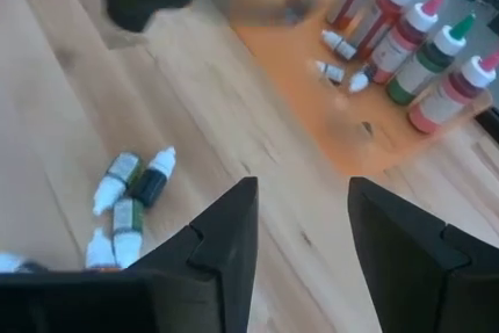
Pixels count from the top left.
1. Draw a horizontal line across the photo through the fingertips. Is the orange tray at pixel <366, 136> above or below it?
The orange tray at pixel <366, 136> appears above the fingertips in the photo.
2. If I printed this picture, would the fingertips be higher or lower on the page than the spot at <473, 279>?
In the picture, the fingertips appear higher than the spot at <473, 279>.
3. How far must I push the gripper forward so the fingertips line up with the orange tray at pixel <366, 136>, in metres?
Around 0.235 metres to go.
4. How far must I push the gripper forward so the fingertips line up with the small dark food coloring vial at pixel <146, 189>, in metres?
Around 0.137 metres to go.
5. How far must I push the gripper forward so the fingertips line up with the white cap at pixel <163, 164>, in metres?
Around 0.158 metres to go.
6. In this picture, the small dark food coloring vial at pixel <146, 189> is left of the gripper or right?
Left.
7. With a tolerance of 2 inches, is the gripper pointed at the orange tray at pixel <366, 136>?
No.
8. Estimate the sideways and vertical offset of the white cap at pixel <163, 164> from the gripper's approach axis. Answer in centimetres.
The in-plane displacement from the gripper axis to the white cap at pixel <163, 164> amounts to 8.9 centimetres left and 7.0 centimetres down.
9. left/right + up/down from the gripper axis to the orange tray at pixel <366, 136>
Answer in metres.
The gripper should go 0.081 metres right and 0.079 metres down.
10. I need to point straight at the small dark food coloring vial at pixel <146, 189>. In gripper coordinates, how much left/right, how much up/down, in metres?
Move 0.096 metres left and 0.079 metres down.
